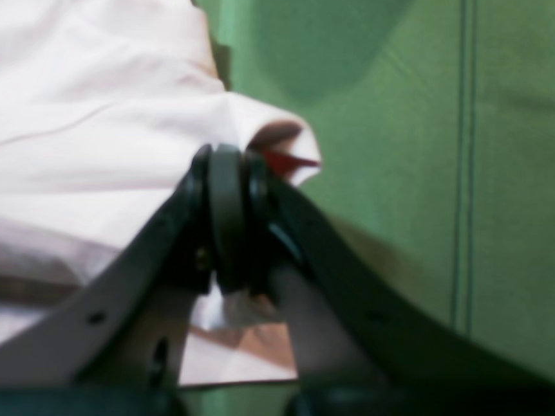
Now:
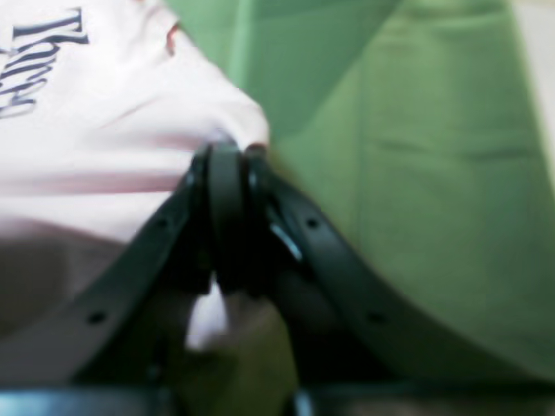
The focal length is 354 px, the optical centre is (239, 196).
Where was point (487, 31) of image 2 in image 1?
out of view
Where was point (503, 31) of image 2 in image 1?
out of view
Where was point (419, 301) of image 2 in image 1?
out of view
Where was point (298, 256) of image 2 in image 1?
on the gripper
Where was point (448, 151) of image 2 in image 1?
out of view
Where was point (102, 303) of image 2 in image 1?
on the gripper
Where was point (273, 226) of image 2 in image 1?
on the gripper
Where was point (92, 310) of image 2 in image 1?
on the gripper
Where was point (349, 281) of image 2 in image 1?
on the gripper
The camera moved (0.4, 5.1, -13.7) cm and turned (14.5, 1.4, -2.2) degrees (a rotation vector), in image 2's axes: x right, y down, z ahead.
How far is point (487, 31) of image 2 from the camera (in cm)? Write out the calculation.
Match in image 1: out of view, so can't triangulate
Depth by eye ≈ 38.9 cm
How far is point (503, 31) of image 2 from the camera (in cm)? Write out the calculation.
Match in image 1: out of view, so can't triangulate
Depth by eye ≈ 38.9 cm
